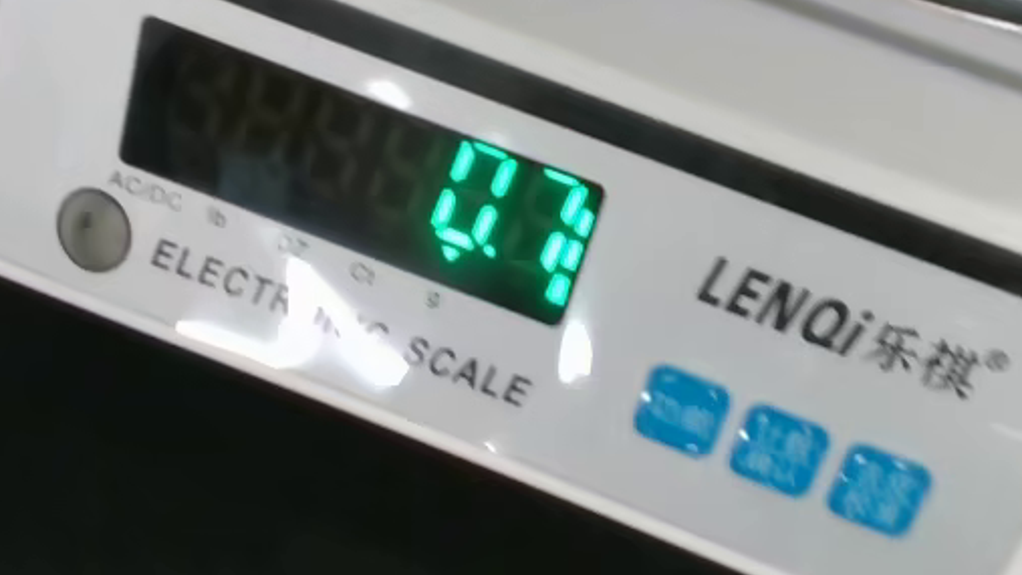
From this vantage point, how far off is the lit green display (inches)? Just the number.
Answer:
7.5
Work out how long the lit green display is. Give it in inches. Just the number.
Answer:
3.0
